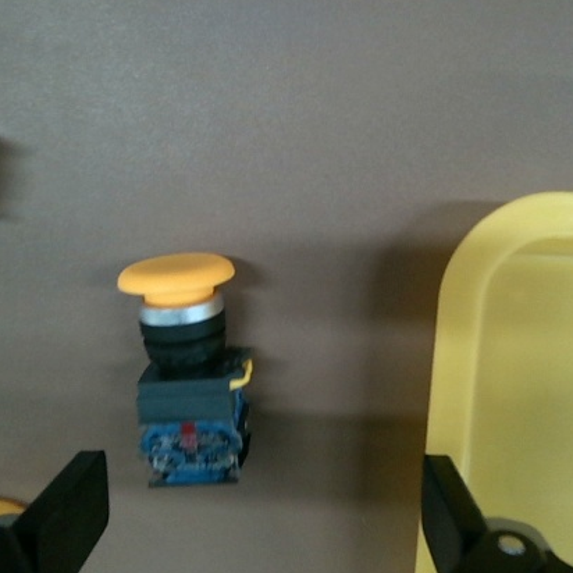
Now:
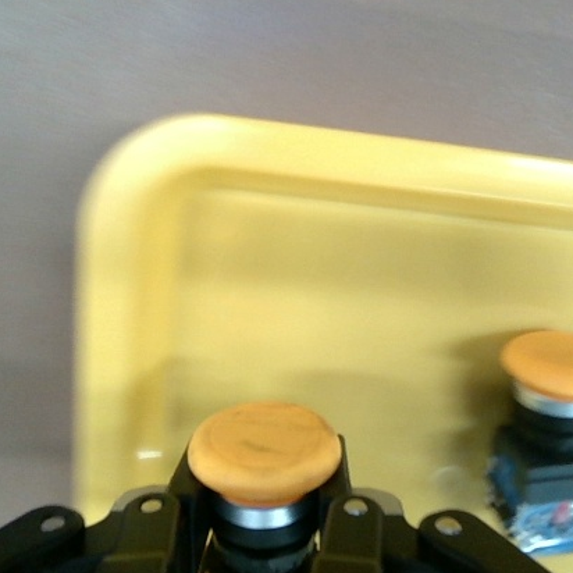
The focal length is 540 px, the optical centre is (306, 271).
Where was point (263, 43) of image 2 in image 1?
[558, 122]
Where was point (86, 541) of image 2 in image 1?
on the gripper
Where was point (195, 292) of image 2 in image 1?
[493, 347]
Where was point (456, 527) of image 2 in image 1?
on the gripper
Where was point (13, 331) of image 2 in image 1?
[329, 392]
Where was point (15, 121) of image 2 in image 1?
[342, 206]
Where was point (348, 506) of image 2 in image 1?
on the gripper
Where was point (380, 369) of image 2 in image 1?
out of view
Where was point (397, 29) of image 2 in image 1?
out of view
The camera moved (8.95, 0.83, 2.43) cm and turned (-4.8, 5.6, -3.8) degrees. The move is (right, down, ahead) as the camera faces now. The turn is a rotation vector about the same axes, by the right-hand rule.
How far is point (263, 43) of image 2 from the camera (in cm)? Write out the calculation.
In image 1: (558, 122)
Lens distortion: small
With the camera's turn undone = (558, 122) rotated by (4.8, -5.6, 3.8) degrees = (512, 95)
Parallax in x = 512 - 263 = 249 px
Pixels from centre = 512 - 306 = 206 px
Depth = (focal length × move right - pixels from centre × move ahead) / parallax = (540 × 8.95 - 206 × 2.43) / 249 = (4833 - 500.58) / 249 = 4332.42 / 249 = 17.4 cm
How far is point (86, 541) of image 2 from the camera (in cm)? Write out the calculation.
In image 1: it moves with the camera, so can't triangulate
Depth ≈ 11.2 cm
